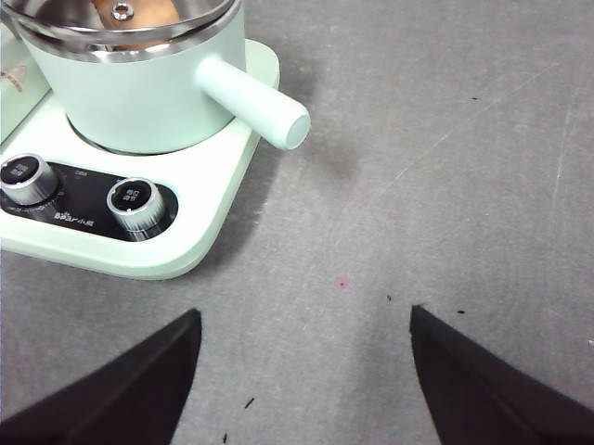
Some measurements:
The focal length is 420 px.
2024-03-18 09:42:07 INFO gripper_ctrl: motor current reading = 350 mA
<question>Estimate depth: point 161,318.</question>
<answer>Its depth is about 0.313 meters.</answer>
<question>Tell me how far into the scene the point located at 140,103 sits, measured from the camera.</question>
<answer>It's 0.287 meters away.</answer>
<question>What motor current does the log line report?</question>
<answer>The log line reports a motor current of 350 mA.</answer>
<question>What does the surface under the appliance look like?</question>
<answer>It is a plain grey surface with a few scratches and small dark specks.</answer>
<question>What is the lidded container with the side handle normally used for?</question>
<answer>It is a pot, normally used for cooking or heating food.</answer>
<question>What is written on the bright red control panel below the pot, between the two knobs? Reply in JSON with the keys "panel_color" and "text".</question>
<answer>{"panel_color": "black, not bright red", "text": "Bear, followed by Chinese characters"}</answer>
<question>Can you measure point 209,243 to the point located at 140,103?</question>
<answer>~0.107 meters</answer>
